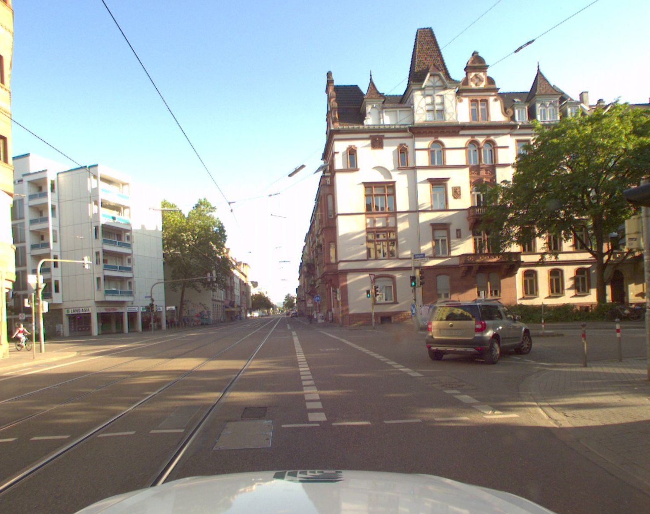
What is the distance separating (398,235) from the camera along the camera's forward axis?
3775cm

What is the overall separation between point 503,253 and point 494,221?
20.9ft

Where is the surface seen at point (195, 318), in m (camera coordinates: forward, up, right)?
(69.63, -10.33, -22.18)

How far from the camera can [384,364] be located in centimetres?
1094

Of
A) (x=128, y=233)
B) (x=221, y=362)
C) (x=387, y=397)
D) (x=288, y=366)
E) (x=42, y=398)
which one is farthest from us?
(x=128, y=233)

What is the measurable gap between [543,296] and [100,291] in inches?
1728

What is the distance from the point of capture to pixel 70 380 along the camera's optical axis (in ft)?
34.3

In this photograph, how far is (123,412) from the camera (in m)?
6.65

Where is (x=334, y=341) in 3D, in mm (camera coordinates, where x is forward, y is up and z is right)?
(19335, -3911, 398)

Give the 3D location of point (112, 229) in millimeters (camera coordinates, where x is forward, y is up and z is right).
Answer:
(48225, 3062, -24703)

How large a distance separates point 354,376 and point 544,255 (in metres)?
30.2

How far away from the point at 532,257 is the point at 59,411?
39.3 meters

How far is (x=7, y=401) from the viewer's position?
7.92m

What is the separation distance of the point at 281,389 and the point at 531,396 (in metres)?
4.39

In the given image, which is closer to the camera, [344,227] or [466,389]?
[466,389]

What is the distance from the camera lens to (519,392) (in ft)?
23.4

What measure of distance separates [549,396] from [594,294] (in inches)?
1487

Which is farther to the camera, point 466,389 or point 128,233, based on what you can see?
point 128,233

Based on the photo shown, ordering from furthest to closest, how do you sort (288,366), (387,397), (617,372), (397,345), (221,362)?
(397,345), (221,362), (288,366), (617,372), (387,397)

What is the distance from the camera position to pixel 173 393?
7.92 metres

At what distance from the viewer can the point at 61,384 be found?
9928 millimetres

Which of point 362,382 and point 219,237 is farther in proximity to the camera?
point 219,237

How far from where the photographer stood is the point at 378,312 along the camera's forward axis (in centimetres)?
3663
